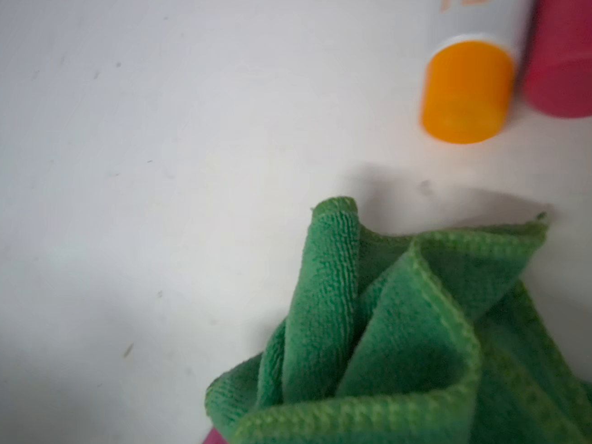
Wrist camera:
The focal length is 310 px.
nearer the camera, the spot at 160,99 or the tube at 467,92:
The tube at 467,92.
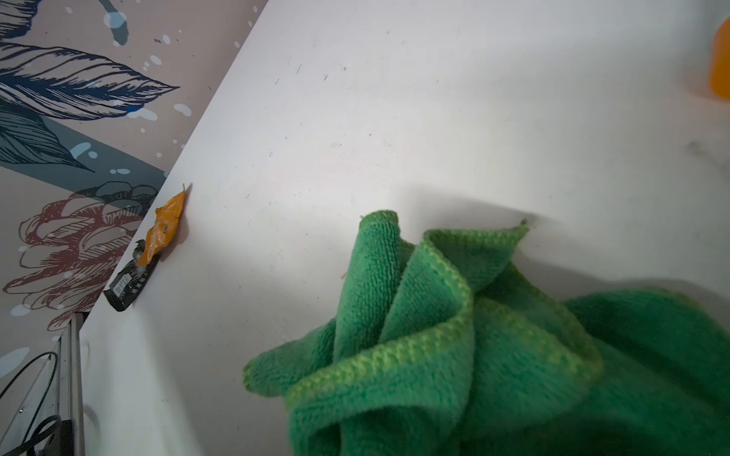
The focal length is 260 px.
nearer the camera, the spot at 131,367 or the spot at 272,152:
The spot at 272,152.
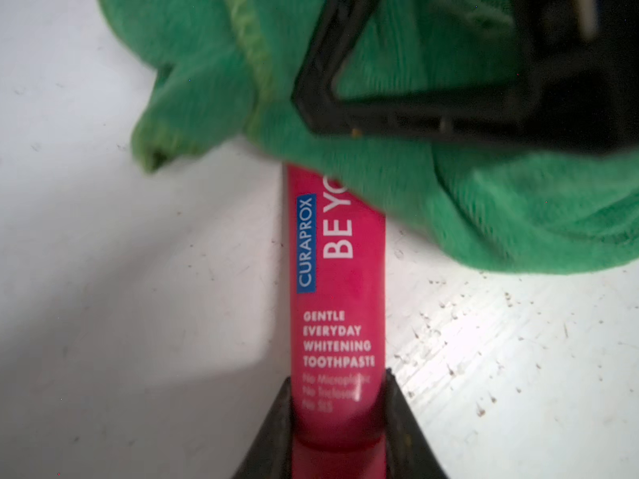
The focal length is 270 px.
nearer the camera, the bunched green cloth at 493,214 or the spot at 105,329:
The bunched green cloth at 493,214.
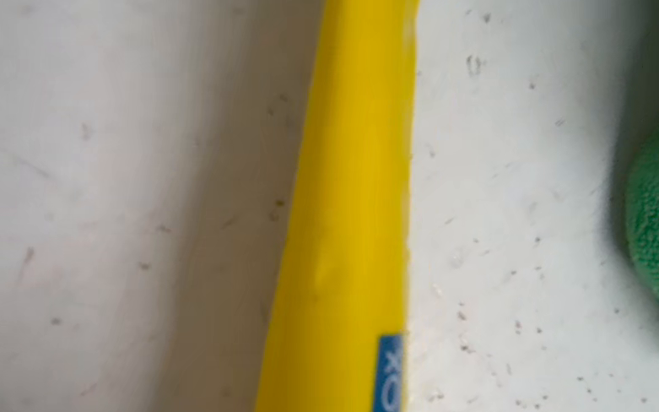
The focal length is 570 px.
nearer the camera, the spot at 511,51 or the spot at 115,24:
The spot at 115,24.
